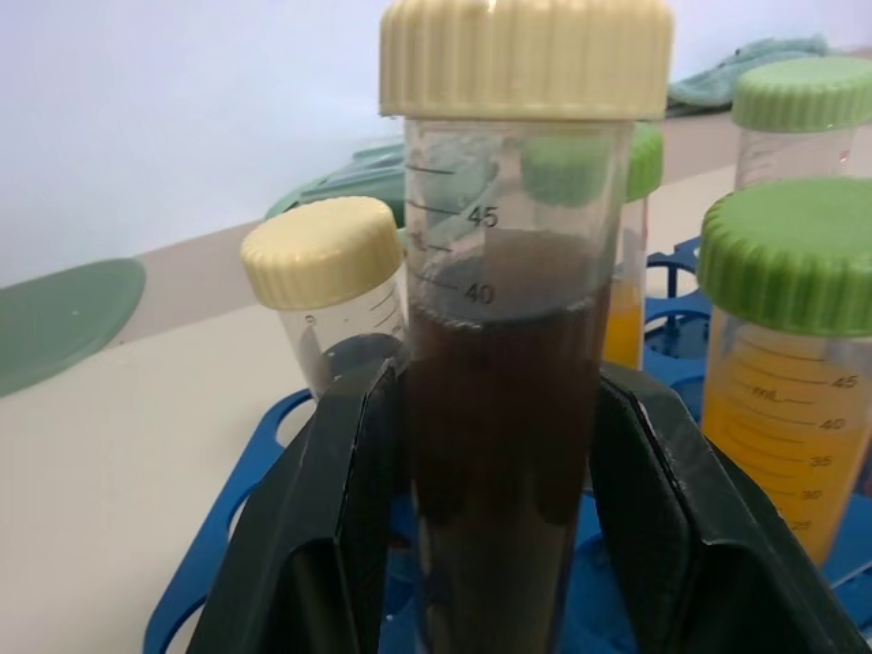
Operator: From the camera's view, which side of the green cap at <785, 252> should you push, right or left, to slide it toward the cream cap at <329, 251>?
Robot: Right
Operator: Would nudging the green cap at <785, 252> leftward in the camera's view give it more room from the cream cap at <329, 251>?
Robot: No
